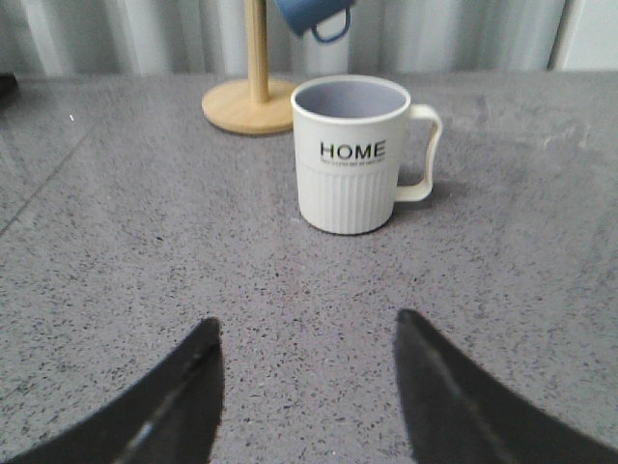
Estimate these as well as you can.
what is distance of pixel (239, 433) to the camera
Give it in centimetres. Approximately 23.6 centimetres
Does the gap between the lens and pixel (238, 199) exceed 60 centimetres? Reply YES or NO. NO
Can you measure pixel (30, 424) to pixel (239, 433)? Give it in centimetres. Approximately 10.7 centimetres
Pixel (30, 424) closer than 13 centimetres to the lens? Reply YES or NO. NO
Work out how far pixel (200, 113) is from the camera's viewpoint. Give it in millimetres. Approximately 542 millimetres
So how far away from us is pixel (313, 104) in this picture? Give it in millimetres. Approximately 360 millimetres
